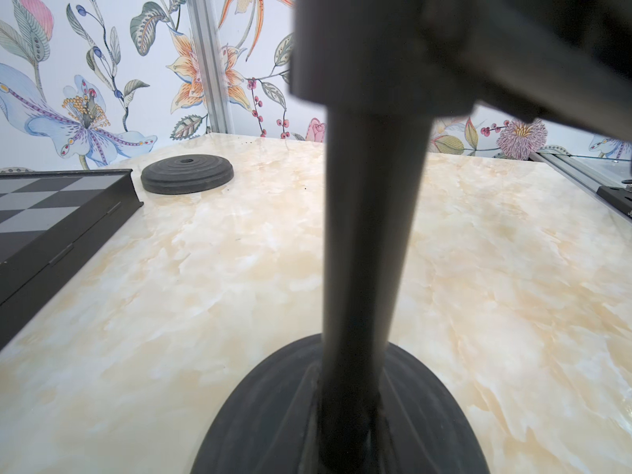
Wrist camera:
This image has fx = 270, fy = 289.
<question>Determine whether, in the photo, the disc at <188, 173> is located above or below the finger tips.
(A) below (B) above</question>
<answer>(B) above</answer>
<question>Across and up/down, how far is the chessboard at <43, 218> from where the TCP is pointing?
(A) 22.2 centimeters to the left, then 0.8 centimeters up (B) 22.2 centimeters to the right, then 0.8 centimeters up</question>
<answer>(A) 22.2 centimeters to the left, then 0.8 centimeters up</answer>
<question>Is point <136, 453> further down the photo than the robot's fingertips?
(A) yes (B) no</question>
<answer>(A) yes</answer>
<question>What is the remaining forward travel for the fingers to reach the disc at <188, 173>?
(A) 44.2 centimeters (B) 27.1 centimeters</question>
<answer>(B) 27.1 centimeters</answer>
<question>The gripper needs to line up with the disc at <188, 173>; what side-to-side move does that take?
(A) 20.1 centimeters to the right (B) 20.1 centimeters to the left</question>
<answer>(B) 20.1 centimeters to the left</answer>
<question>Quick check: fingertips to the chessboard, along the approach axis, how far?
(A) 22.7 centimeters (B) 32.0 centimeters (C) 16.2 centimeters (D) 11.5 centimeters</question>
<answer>(D) 11.5 centimeters</answer>
